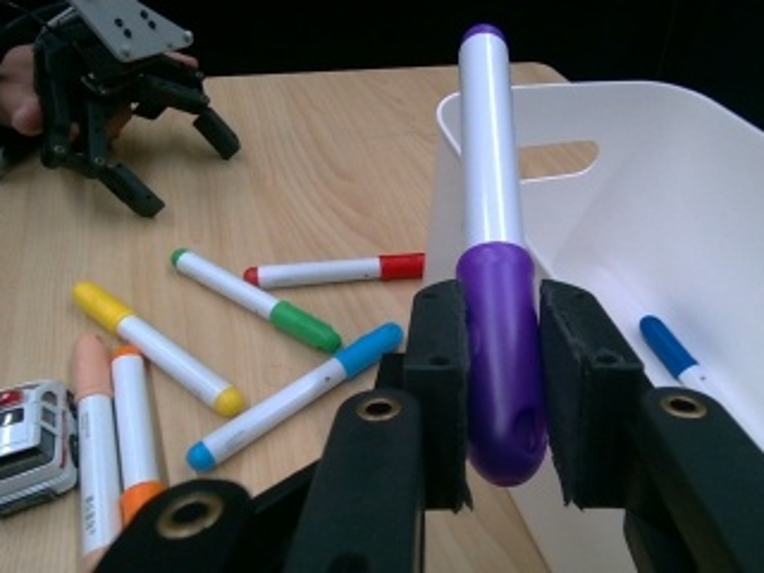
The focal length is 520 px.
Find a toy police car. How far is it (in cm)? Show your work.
Location: (10, 442)
Edges: (8, 391), (17, 510)
Apparent size = sqrt((17 - 8)**2 + (510 - 391)**2) = 119 px
True size ~ 5.2 cm
Depth = focal length * true size / apparent size = 520 * 5.2 / 119 = 22.7 cm
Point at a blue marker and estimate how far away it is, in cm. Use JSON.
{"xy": [669, 349], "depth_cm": 33.9}
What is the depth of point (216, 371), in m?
0.298
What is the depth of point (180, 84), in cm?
41.1
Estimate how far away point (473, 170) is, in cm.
14.8
